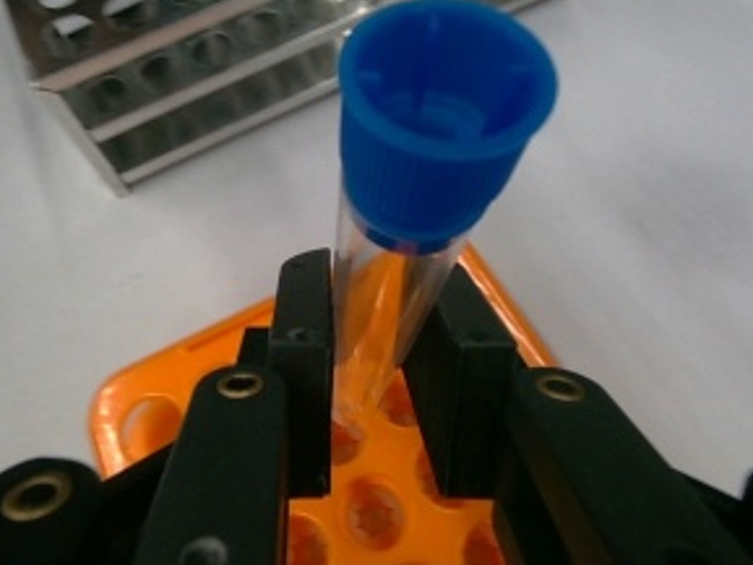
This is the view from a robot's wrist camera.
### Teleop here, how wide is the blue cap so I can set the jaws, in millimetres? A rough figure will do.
16 mm.

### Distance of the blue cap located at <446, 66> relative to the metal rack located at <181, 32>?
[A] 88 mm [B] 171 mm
[B] 171 mm

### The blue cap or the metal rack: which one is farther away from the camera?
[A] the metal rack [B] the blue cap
[A] the metal rack

